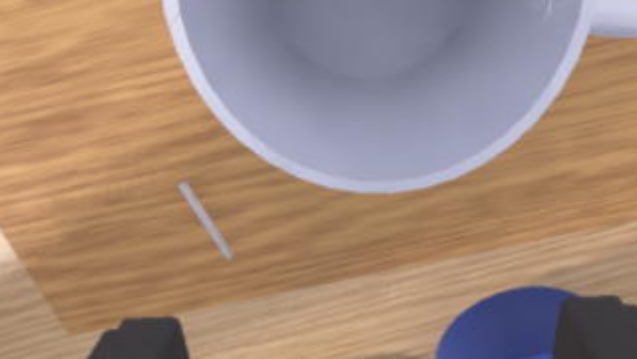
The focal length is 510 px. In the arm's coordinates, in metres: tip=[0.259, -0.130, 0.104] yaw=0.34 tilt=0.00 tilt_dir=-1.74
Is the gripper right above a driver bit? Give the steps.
Driver bit: pixel (206, 218)
Spot straight below the gripper: (360, 101)
Gap right in the picture: about -0.076 m
Gap up in the picture: about -0.053 m
Picture right, in the arm's axes = (cos(yaw), sin(yaw)) = (cos(0.34), sin(0.34)) = (0.943, 0.333)
Picture up, in the arm's axes = (-sin(yaw), cos(yaw)) = (-0.333, 0.943)
Move = gap right * picture right + gap up * picture up = -0.076 * (0.943, 0.333) + (-0.053) * (-0.333, 0.943) = (-0.054, -0.075) m
Goal = tip + move = (0.259, -0.130) + (-0.054, -0.075) = (0.205, -0.205) m
Distance to move = sqrt((-0.054)^2 + (-0.075)^2) = 0.092 m
Lined up (within 0.02 m)? 0.092 >= 0.02, so no
